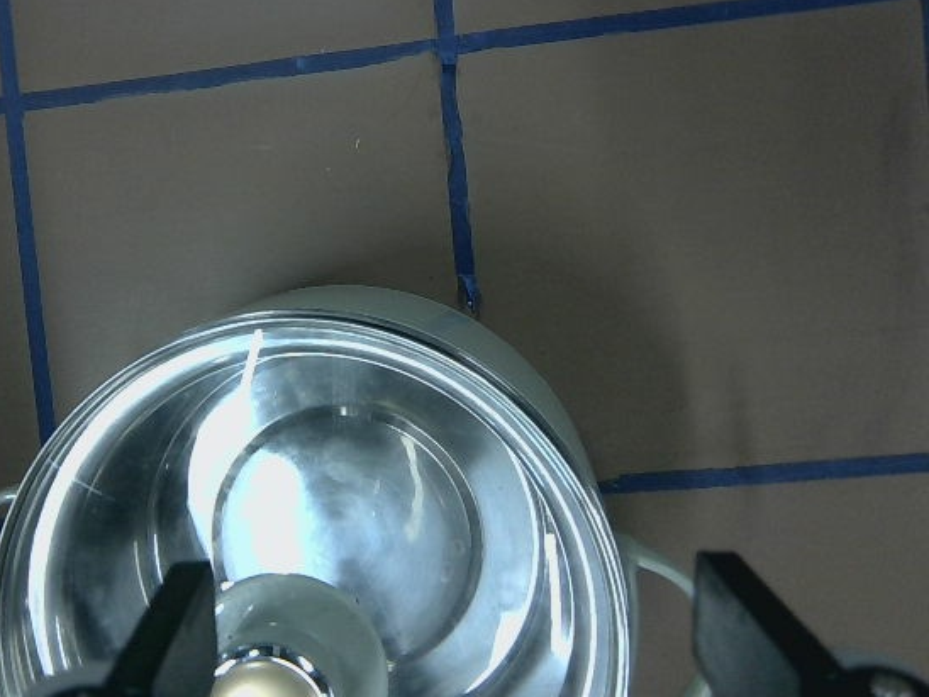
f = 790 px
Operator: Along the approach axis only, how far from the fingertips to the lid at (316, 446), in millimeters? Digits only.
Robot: 227
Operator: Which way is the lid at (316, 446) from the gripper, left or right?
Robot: left
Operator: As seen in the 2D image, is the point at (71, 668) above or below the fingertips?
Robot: below
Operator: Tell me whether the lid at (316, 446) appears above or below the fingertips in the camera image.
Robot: above
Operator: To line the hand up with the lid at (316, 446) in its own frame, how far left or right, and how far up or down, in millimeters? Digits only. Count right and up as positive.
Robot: [-49, -45]
